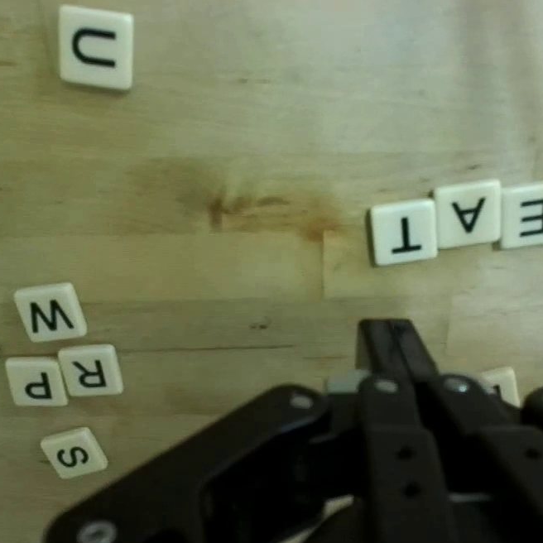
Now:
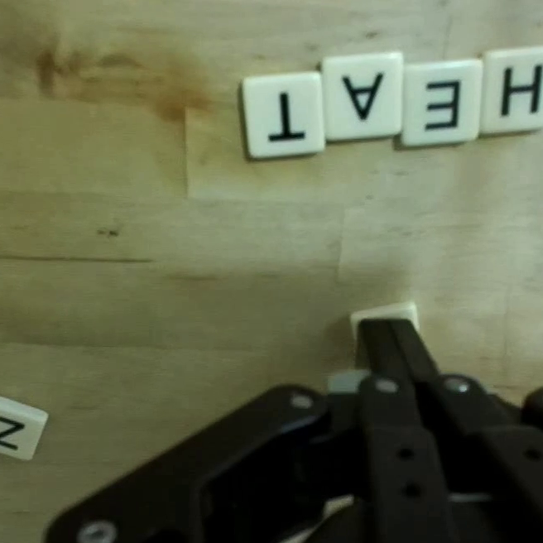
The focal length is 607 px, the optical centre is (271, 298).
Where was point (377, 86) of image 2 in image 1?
[479, 207]
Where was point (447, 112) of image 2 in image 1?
[538, 222]
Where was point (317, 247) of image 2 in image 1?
[429, 328]
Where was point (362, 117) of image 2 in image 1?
[468, 230]
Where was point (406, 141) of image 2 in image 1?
[504, 245]
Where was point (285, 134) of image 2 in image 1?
[405, 247]
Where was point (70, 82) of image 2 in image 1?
[234, 219]
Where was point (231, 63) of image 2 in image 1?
[360, 196]
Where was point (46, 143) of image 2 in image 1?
[214, 264]
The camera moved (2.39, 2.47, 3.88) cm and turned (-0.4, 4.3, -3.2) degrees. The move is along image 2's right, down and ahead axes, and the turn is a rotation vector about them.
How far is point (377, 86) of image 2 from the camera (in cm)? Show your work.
In image 1: (479, 207)
Lens distortion: small
Corrected for the turn = (479, 207) rotated by (0.4, -4.3, 3.2) degrees = (434, 215)
Parallax in y = 215 − 86 = 129 px
Pixels from centre = 215 − 298 = -83 px
Depth = (focal length × move down − pixels from centre × move ahead) / parallax = (607 × 2.47 − (-83) × 3.88) / 129 = (1499.29 − (-322.04)) / 129 = 1821.33 / 129 = 14.1 cm
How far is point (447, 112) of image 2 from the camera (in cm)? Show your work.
In image 1: (538, 222)
Lens distortion: small
Corrected for the turn = (538, 222) rotated by (0.4, -4.3, 3.2) degrees = (489, 233)
Parallax in y = 233 − 112 = 121 px
Pixels from centre = 233 − 298 = -65 px
Depth = (focal length × move down − pixels from centre × move ahead) / parallax = (607 × 2.47 − (-65) × 3.88) / 121 = (1499.29 − (-252.2)) / 121 = 1751.49 / 121 = 14.5 cm
